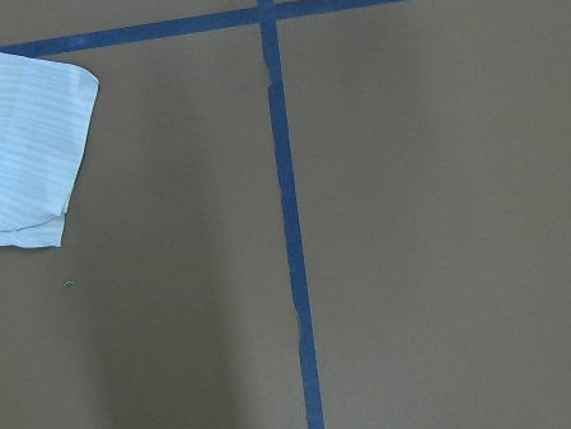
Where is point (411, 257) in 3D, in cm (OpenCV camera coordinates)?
(7.6, 2.6, 36.2)

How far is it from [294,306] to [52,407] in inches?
6.58

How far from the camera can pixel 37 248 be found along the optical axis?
366mm

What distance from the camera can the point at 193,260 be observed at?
1.194ft

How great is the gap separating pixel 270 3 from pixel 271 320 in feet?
0.64

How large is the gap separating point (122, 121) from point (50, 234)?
3.34 inches

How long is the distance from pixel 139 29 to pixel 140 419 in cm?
24.4

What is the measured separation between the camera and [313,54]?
360mm

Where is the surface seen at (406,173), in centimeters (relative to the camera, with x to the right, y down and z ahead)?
(7.3, -2.5, 36.1)

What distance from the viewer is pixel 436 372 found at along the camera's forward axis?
362 mm

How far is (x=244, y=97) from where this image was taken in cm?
36.1

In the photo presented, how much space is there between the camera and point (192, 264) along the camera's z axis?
0.36 meters

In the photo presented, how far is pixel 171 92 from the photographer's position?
0.36 meters

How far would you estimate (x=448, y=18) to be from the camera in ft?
1.18

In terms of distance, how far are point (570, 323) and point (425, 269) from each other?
0.09m

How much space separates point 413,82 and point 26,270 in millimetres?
269

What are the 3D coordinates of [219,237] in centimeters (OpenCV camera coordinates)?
(-4.1, 1.4, 36.3)

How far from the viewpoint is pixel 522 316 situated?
361mm
